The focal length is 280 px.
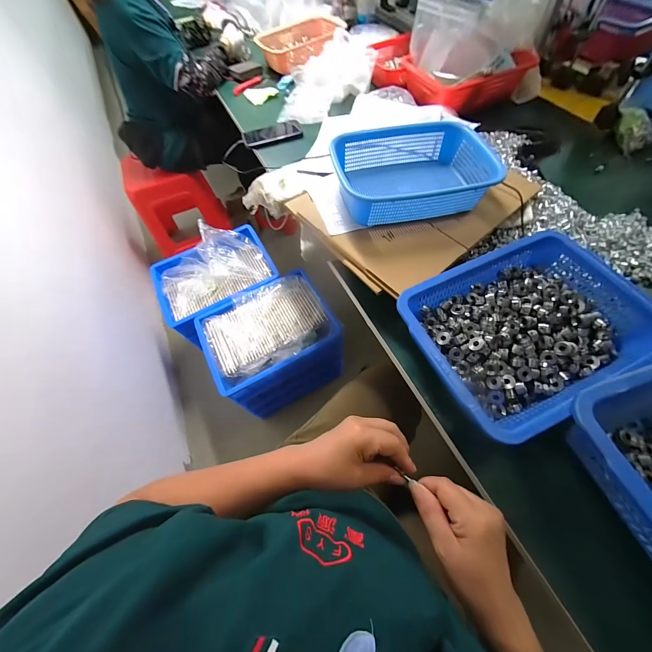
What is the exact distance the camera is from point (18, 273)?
2.578 feet

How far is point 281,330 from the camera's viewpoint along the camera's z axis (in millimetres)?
894

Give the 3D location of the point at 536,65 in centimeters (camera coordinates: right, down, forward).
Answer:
(56.8, -70.3, 75.2)

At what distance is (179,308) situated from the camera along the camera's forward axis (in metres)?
0.952

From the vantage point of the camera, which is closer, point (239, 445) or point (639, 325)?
point (639, 325)

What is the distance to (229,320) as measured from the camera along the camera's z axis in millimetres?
919

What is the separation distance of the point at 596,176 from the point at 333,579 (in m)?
1.000

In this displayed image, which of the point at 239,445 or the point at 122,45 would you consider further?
the point at 239,445

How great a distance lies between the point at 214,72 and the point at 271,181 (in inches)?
25.34

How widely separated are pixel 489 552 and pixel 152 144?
1.465 metres

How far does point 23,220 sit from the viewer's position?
79.5 centimetres

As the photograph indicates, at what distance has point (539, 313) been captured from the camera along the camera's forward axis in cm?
40.0

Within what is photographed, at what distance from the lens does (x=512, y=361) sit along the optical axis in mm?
378

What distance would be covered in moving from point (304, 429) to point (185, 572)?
401mm

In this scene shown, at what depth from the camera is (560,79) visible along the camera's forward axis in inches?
31.37

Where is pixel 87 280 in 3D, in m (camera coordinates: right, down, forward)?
(-0.853, -0.164, 0.996)

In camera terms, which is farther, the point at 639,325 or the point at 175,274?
the point at 175,274

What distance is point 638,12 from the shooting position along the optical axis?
31.49 inches

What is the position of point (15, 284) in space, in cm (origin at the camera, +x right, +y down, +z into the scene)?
(-87.1, -11.5, 78.0)

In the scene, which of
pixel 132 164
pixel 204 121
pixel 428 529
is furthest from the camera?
pixel 132 164

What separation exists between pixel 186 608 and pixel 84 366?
1.135 meters

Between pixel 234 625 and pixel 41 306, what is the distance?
1.107 meters

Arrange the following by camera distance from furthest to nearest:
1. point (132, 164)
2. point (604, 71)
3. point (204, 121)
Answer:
point (132, 164)
point (204, 121)
point (604, 71)
